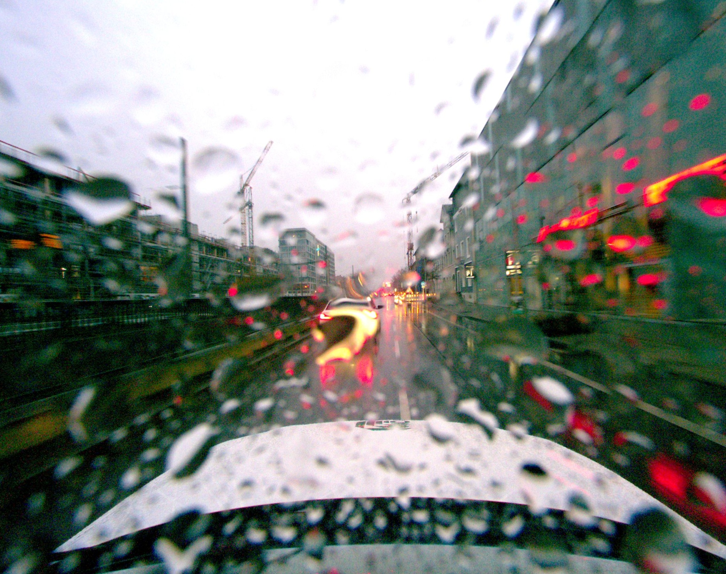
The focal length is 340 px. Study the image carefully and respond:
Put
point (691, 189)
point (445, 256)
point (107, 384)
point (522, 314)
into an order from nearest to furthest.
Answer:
point (107, 384)
point (691, 189)
point (522, 314)
point (445, 256)

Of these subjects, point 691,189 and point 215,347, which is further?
point 691,189

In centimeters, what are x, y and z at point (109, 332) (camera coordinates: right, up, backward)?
(-312, -56, -428)

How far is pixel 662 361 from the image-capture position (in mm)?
6539

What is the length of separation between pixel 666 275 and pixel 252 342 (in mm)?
14070

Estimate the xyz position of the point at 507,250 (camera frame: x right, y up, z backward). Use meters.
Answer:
(10.69, 2.70, -24.44)

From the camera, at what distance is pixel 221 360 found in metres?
6.60

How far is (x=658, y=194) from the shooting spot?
11.5m

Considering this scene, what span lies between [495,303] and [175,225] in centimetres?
7019

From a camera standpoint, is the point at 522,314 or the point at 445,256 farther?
the point at 445,256

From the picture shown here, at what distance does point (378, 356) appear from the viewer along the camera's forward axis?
9.61 metres

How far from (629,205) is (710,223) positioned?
3.79 meters

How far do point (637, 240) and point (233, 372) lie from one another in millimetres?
15364

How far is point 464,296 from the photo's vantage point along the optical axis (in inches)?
1743

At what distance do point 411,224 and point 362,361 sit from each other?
103ft

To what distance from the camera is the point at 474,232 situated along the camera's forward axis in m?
38.6

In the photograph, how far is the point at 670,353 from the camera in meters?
7.18

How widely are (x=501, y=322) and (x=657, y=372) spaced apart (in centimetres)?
1012

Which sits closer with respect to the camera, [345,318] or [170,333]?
[170,333]

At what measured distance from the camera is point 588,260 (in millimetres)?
16231

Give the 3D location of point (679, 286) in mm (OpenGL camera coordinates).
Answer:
(10981, 28, -11155)

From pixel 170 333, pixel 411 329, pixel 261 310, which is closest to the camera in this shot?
pixel 170 333

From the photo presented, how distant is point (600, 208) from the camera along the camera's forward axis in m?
15.6
